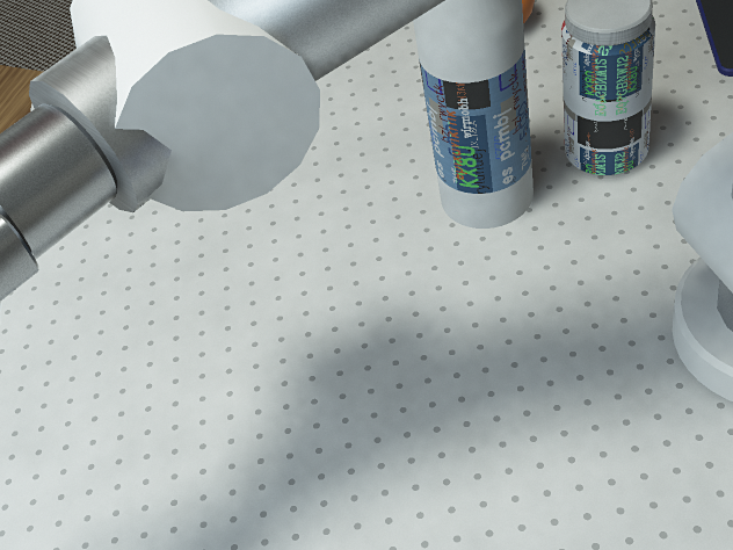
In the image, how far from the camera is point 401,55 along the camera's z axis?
3.315 feet

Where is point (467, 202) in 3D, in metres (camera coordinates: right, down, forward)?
(0.080, -0.057, 0.828)

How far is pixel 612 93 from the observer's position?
31.13 inches

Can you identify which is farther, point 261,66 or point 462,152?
point 462,152

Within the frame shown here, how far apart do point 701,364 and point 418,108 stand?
0.373m

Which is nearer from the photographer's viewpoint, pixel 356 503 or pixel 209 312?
pixel 356 503

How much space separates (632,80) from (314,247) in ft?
0.919

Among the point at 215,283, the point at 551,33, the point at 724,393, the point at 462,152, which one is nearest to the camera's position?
the point at 724,393

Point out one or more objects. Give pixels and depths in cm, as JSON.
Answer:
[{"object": "jar", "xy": [608, 76], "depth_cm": 77.9}]

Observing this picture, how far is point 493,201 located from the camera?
2.702 feet

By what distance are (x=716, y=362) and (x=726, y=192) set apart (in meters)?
0.118

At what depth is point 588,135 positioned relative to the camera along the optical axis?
0.829m

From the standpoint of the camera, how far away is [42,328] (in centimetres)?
85.5

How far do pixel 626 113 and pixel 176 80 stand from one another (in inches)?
17.65

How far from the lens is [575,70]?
0.790 m

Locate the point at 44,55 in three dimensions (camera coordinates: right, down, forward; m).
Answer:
(-0.819, -0.560, 2.652)

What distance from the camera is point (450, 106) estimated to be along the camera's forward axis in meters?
0.757

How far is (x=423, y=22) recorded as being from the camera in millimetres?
719
